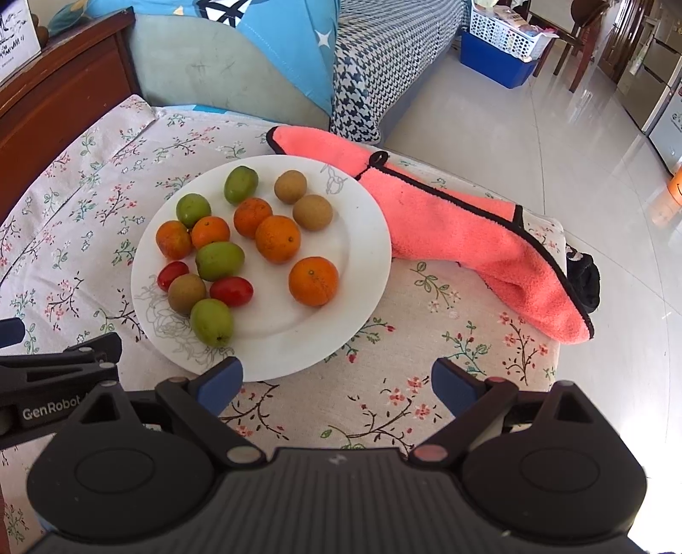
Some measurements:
the spot at pixel [509, 72] vs the spot at pixel [89, 278] farther ... The spot at pixel [509, 72]
nearest to cam (the spot at pixel [180, 148]|the spot at pixel [397, 324]) ... The spot at pixel [397, 324]
closer: the spot at pixel [410, 437] or the spot at pixel [286, 50] ... The spot at pixel [410, 437]
sensor-to-spot at pixel [241, 433] distance ... 17.9 centimeters
